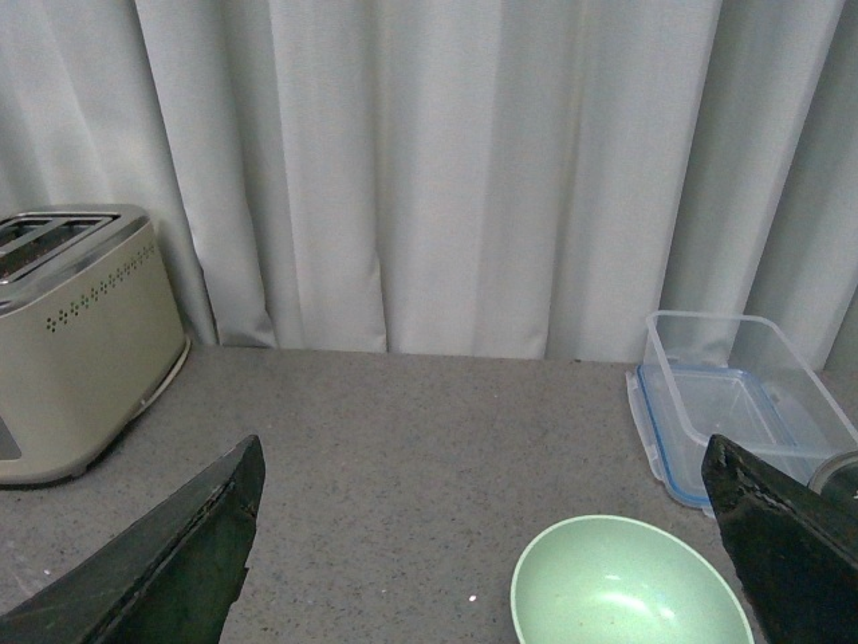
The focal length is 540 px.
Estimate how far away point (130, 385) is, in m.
0.528
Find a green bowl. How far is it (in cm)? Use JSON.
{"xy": [606, 580], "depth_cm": 36.9}
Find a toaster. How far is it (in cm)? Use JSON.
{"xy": [94, 341], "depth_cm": 47.8}
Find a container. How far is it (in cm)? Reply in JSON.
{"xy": [716, 374], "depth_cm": 59.8}
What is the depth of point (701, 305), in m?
0.611
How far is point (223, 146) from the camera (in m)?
0.526
